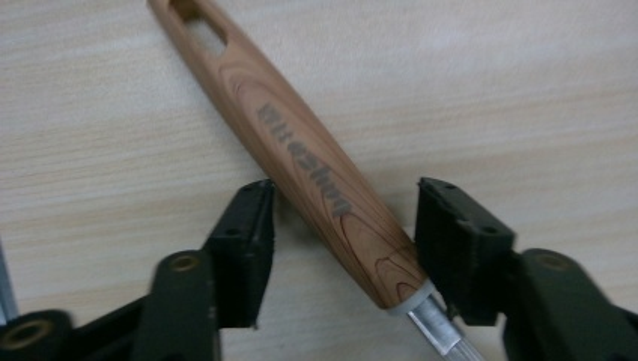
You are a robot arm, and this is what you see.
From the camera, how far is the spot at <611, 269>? 12.2 centimeters
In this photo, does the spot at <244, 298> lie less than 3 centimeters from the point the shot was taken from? no
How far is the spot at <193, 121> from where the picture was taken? 12.2 centimeters
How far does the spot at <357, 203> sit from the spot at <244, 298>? 4.6 centimeters
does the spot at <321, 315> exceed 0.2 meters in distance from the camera no
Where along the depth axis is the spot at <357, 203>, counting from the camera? 10.1 centimeters
